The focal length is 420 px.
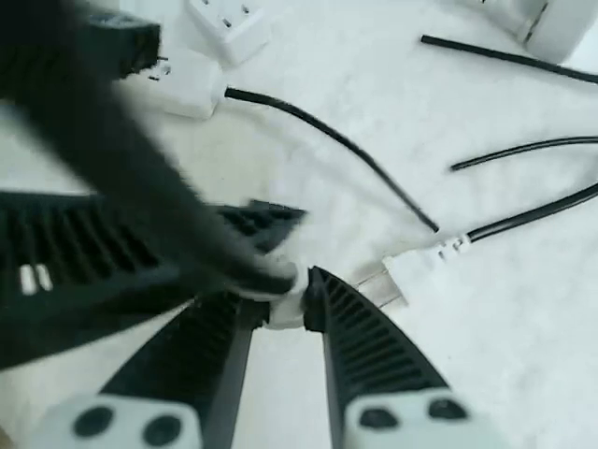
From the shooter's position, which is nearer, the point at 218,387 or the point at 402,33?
the point at 218,387

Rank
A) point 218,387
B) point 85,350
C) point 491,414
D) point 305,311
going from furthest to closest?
point 85,350 > point 491,414 > point 305,311 > point 218,387

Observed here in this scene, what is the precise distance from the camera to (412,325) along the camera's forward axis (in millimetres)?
189

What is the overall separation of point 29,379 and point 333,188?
179 millimetres

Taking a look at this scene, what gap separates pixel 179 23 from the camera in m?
0.273

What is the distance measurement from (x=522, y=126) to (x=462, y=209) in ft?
0.172

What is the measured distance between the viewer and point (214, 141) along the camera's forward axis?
239 mm

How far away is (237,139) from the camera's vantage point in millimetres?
236

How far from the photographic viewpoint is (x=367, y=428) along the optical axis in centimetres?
7.3

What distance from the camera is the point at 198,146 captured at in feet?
0.785

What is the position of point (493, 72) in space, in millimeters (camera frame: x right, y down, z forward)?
(104, -76, 221)

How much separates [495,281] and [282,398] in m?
0.108

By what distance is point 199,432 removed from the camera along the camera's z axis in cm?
7.2

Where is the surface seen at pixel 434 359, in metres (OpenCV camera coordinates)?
(0.061, 0.060, 0.183)

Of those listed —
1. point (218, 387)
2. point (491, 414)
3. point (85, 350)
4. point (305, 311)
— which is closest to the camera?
point (218, 387)

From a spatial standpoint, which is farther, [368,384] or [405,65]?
[405,65]

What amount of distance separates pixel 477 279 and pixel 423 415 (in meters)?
0.130

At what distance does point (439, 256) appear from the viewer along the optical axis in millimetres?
194

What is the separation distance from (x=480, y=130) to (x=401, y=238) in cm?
6.9

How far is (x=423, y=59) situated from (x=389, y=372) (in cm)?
19.2

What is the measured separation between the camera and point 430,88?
0.225 m

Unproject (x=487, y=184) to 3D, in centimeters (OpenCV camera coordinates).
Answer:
(9.2, -1.6, 20.3)

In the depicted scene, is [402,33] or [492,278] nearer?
[492,278]
